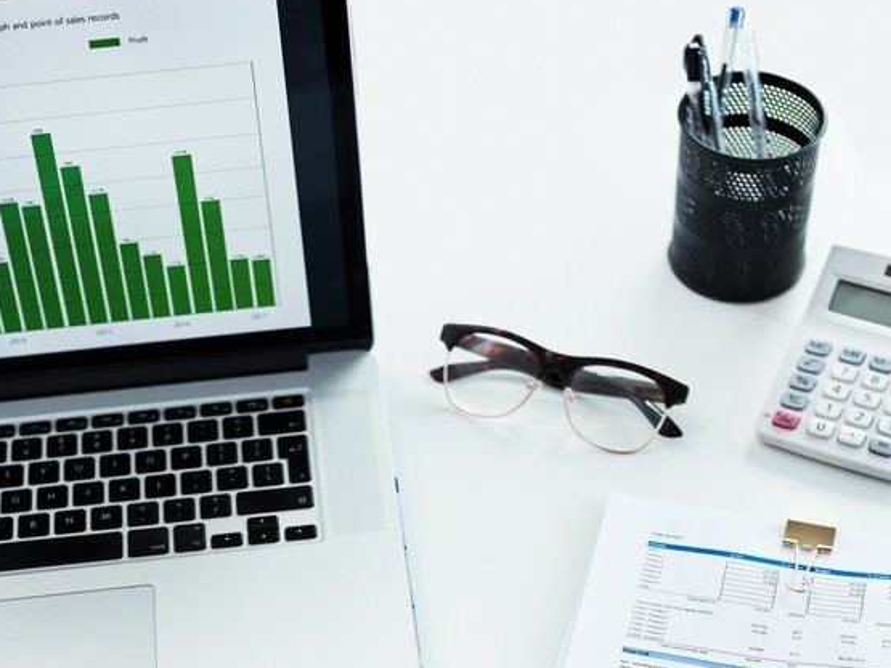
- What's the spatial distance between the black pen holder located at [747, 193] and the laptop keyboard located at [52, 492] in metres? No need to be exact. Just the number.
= 0.4
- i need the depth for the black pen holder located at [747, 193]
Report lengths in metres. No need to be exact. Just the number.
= 1.2
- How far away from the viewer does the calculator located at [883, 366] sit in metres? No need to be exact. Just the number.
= 1.2
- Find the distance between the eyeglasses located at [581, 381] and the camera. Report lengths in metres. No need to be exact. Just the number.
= 1.3
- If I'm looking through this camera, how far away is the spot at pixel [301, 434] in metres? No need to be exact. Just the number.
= 1.2
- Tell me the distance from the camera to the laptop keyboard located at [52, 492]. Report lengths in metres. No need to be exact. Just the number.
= 1.2
